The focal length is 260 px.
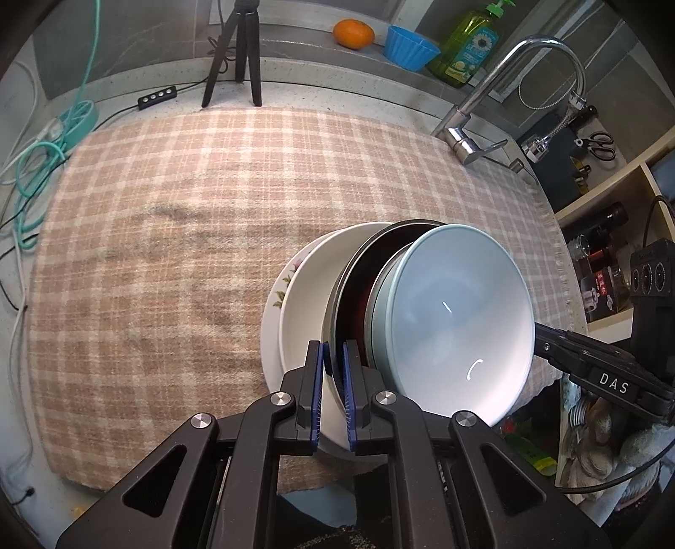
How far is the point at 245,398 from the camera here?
182 mm

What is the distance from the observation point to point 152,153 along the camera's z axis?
218mm

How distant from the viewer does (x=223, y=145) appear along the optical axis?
0.248 m

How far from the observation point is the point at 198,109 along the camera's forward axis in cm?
29.6

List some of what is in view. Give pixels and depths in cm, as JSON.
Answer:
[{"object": "pale-blue bowl", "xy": [460, 322], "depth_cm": 13.5}, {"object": "checked cloth", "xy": [177, 236], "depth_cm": 20.4}]

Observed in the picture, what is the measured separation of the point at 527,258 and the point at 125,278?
560 millimetres

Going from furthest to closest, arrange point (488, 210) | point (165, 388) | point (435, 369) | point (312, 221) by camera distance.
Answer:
point (488, 210)
point (312, 221)
point (165, 388)
point (435, 369)

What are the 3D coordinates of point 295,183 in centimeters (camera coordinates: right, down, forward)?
(-3.9, -10.1, 25.7)

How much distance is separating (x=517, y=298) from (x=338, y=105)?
42.0 centimetres

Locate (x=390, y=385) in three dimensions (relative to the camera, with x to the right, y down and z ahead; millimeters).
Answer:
(24, 43, 99)

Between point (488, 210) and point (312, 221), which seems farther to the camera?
point (488, 210)

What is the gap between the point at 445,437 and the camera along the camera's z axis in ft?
0.204

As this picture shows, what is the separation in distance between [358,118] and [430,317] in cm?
32.8

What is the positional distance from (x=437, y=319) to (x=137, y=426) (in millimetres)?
240

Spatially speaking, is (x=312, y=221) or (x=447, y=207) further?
(x=447, y=207)

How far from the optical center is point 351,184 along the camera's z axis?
0.278 metres

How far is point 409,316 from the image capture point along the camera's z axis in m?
0.123

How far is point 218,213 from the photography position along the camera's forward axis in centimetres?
22.0
